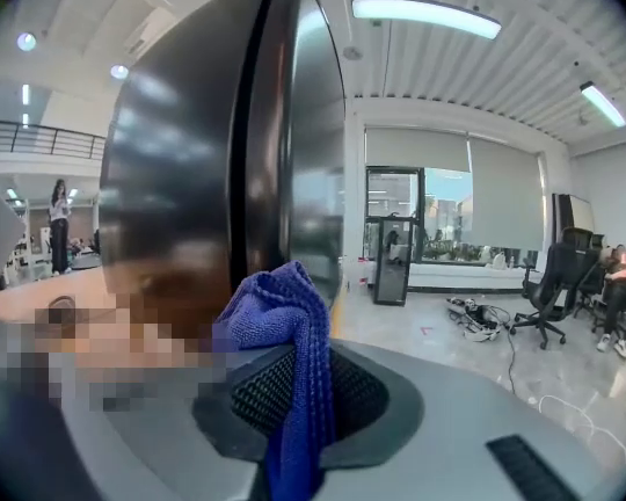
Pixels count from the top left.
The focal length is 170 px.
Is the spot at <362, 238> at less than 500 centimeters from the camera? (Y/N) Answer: Y
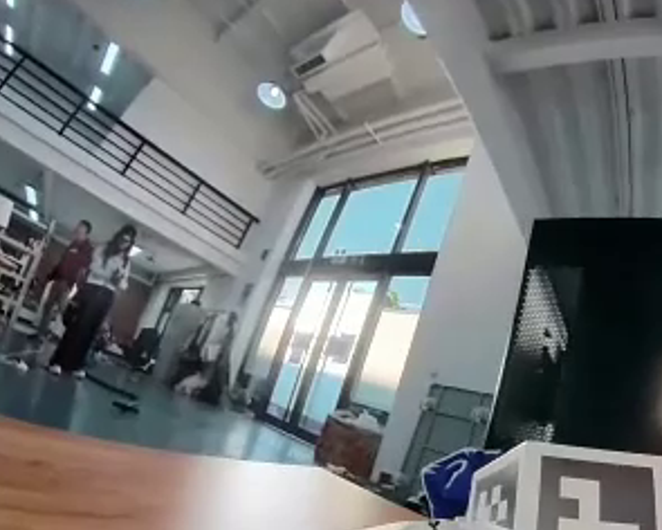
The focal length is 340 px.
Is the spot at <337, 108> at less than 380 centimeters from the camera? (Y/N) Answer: N
